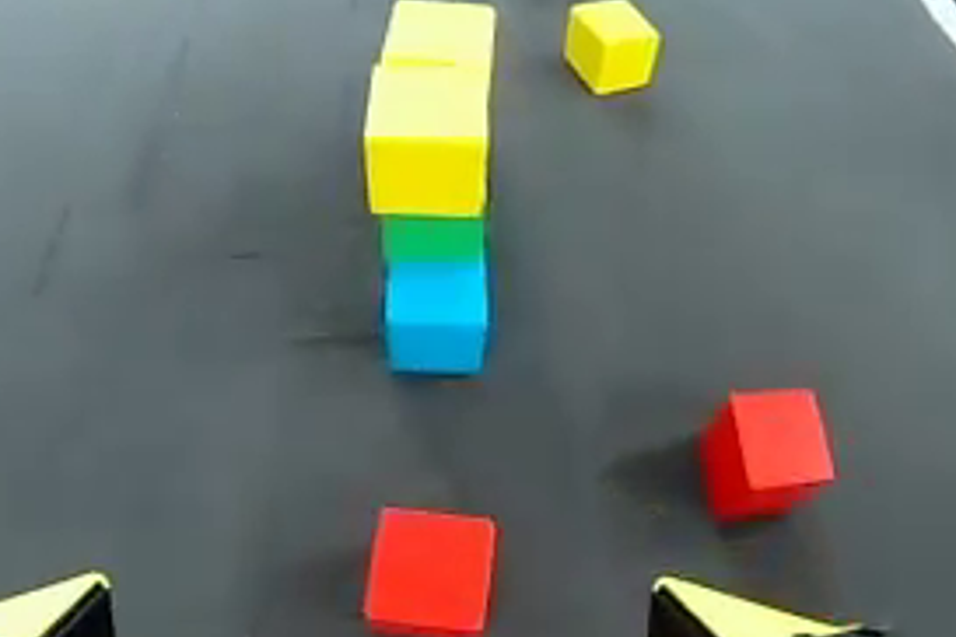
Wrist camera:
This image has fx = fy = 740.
If a horizontal line swept down the image from its top edge, which would it touch first, the red cube near [432, 558] or the yellow cube near [611, 43]?
=> The yellow cube.
Taking image rows numbered from the bottom, is the row of the end blue cube near [432, 302] minus the row of the red cube near [432, 558] negative or positive?
=> Positive.
Switching sharp focus from the red cube near [432, 558] to the yellow cube near [611, 43], should the focus distance move farther or nearer?
=> Farther.
Which side of the end blue cube near [432, 302], right or left from the camera's view, is farther from the yellow cube near [611, 43] for a hand to reach in?
=> Left.
If things can only be pushed rightward in the camera's view, which of the end blue cube near [432, 302] or the yellow cube near [611, 43] should be pushed to widen the gap between them?
=> The yellow cube.
If paint floods the photo upward from the bottom, does the end blue cube near [432, 302] stay clear of it longer than the yellow cube near [611, 43]?
=> No.
